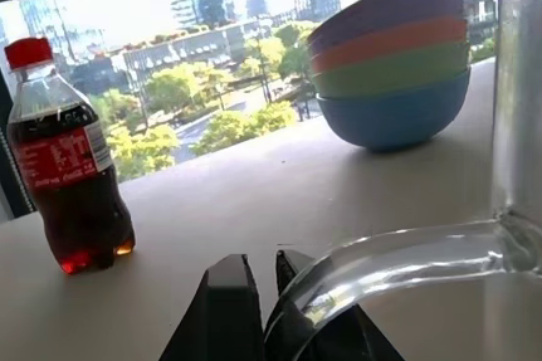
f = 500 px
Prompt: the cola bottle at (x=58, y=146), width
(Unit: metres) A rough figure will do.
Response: It's about 0.06 metres across.

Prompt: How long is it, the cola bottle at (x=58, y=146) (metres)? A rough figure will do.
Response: I'd put the cola bottle at (x=58, y=146) at 0.15 metres.

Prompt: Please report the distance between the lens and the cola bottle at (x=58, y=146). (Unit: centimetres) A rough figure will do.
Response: Approximately 30 centimetres.

